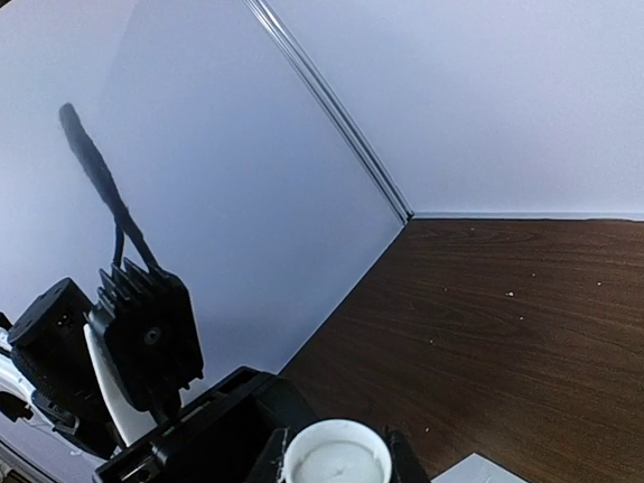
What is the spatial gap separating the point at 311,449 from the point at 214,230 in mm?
674

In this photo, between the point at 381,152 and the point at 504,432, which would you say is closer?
the point at 504,432

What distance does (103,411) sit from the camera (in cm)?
18.6

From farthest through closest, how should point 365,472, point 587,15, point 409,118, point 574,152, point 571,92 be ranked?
point 409,118, point 574,152, point 571,92, point 587,15, point 365,472

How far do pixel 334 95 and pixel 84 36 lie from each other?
21.73 inches

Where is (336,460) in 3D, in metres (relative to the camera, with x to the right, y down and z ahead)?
(0.003, 0.046, 0.071)

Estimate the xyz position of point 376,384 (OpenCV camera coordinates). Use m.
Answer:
(0.084, 0.221, 0.554)

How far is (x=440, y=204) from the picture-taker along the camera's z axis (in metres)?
0.835

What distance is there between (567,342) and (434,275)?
1.000 feet

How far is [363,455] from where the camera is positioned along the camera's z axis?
0.235 ft

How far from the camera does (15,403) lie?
1.067 ft

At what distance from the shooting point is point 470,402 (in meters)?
0.426

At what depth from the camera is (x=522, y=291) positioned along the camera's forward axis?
1.672 ft

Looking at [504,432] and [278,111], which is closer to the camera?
[504,432]

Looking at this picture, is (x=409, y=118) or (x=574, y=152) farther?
(x=409, y=118)

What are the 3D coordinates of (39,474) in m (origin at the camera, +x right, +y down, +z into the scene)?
(-0.570, 0.463, 0.513)

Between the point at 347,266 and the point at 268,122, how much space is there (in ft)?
1.205

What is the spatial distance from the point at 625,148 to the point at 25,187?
3.162 ft

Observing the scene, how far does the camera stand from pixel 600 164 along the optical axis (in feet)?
1.527

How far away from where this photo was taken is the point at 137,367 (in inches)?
4.82

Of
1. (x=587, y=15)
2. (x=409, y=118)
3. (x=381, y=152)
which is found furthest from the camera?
(x=381, y=152)

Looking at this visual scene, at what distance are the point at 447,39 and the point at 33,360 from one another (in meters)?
0.641

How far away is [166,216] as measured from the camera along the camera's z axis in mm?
661
